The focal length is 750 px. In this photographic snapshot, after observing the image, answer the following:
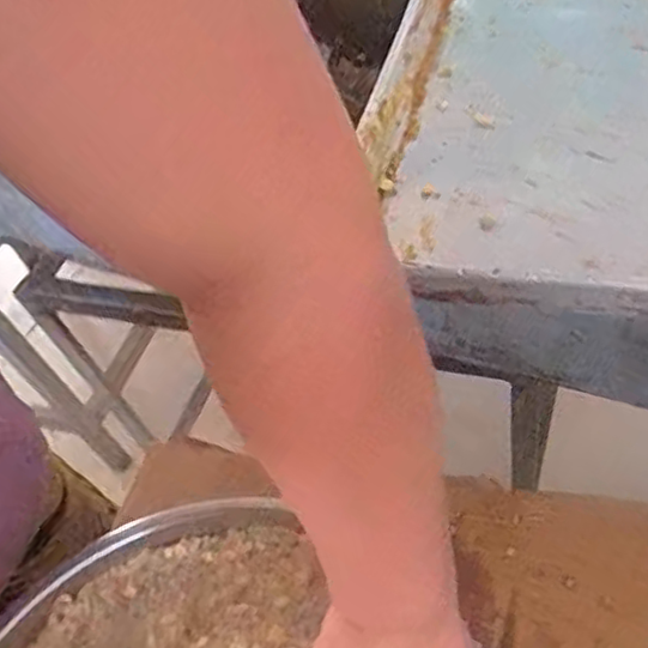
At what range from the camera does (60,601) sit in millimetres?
513

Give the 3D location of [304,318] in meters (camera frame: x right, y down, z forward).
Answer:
(-0.005, -0.001, 0.273)

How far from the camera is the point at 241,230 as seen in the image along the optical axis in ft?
0.849

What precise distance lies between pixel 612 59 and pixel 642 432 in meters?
0.649

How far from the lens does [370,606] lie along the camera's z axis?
37.2cm

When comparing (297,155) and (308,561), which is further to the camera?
(308,561)

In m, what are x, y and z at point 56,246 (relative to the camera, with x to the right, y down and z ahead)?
(-0.275, -0.078, 0.871)

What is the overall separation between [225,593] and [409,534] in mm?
207

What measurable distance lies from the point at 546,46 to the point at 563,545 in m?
0.410

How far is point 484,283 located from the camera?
16.44 inches

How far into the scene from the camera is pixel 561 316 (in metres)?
0.577

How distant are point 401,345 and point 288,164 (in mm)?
87

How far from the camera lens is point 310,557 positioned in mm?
500

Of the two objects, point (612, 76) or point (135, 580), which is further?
point (612, 76)

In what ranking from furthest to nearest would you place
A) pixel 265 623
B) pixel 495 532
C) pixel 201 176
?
1. pixel 495 532
2. pixel 265 623
3. pixel 201 176

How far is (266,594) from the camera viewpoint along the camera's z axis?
0.492 m

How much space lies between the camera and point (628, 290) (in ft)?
1.255

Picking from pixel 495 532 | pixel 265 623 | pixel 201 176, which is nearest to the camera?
pixel 201 176

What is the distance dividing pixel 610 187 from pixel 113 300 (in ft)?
1.774

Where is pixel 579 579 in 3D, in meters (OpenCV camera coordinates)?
(0.180, 0.181, 0.494)

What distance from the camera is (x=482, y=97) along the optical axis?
59.3 centimetres

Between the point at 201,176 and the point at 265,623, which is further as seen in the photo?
the point at 265,623
